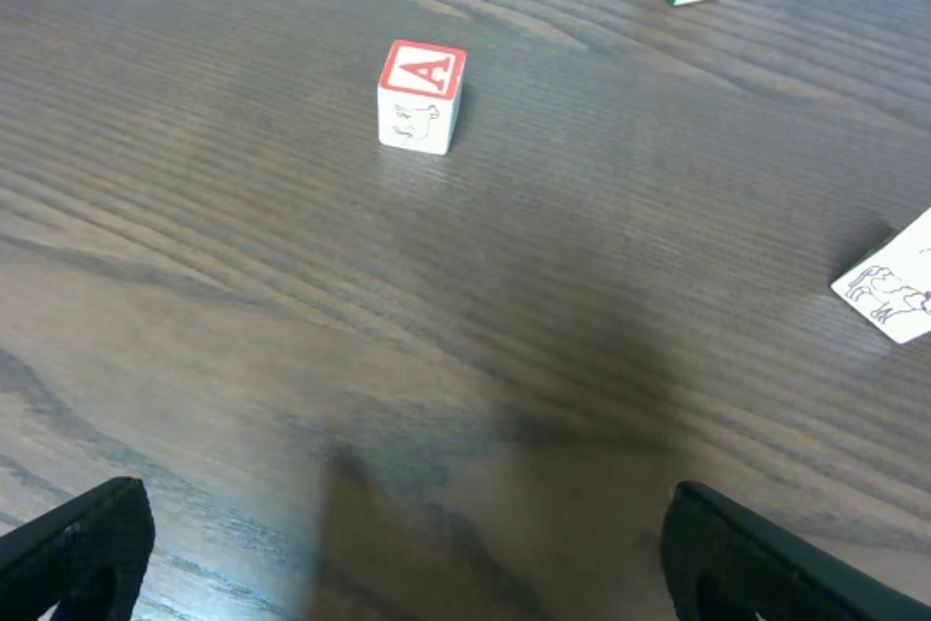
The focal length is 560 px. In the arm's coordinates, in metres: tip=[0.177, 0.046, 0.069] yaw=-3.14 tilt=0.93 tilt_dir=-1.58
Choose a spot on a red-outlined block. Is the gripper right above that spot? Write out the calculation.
Red-outlined block: pixel (423, 71)
Spot straight below the gripper: (391, 549)
Offset right in the image ≈ 0.008 m
Offset up in the image ≈ 0.172 m
Image right, in the arm's axes = (cos(yaw), sin(yaw)) = (cos(-3.14), sin(-3.14)) = (-1.000, -0.002)
Image up, in the arm's axes = (-sin(yaw), cos(yaw)) = (0.002, -1.000)
Move = offset right × image right + offset up × image up = 0.008 × (-1.000, -0.002) + 0.172 × (0.002, -1.000) = (-0.008, -0.172) m
New position = tip + move = (0.177, 0.046) + (-0.008, -0.172) = (0.169, -0.126) m
Length of the move = √((-0.008)² + (-0.172)²) = 0.172 m
Lined up (within 0.02 m)? 0.172 ≥ 0.02, so no
